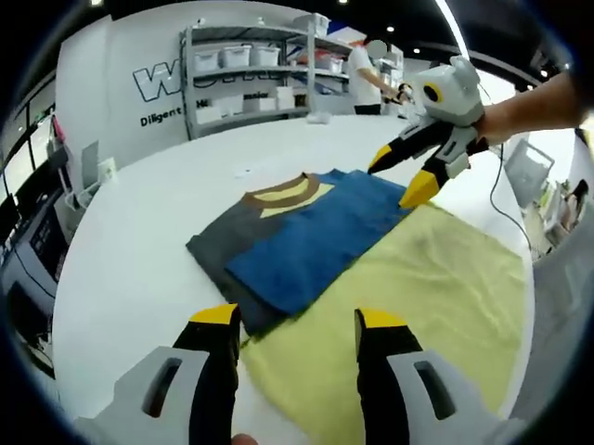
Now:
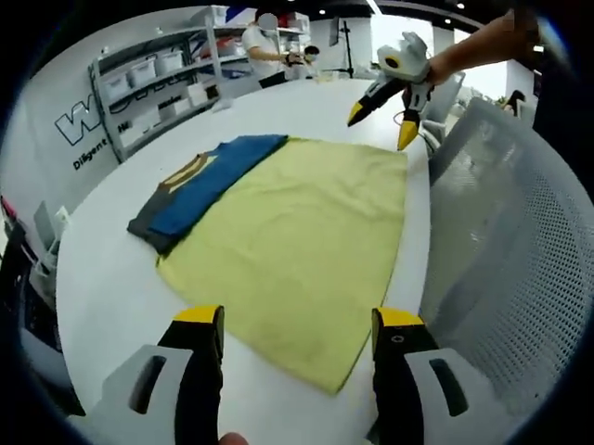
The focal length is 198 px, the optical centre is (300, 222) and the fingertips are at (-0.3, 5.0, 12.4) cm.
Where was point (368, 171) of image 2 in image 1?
[500, 277]
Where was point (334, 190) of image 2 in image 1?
[480, 298]
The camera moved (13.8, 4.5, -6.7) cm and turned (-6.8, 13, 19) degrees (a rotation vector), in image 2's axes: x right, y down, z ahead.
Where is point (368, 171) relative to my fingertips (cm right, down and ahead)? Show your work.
Match in image 1: (500, 277)
Lens distortion: too large to triangulate
Depth by eye ≈ 28.4 cm
Right of the camera ≈ 10.5 cm
Down from the camera ≈ -7.7 cm
From the fingertips = (right, down, depth) - fingertips = (10.5, -7.7, 28.4) - (-0.3, 5.0, 12.4) = (10.8, -12.7, 16.0) cm
Is that point where the fingertips would close? no
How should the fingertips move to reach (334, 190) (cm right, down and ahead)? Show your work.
Match in image 1: (480, 298)
Lens distortion: too large to triangulate
Depth by eye ≈ 26.0 cm
Right of the camera = (x - centre x) * depth / focal length = (334 - 300) * 26.0 / 198 = 4.5 cm
Down from the camera = (y - centre y) * depth / focal length = (190 - 222) * 26.0 / 198 = -4.2 cm
From the fingertips = (right, down, depth) - fingertips = (4.5, -4.2, 26.0) - (-0.3, 5.0, 12.4) = (4.8, -9.2, 13.6) cm
Is that point where the fingertips would close? no
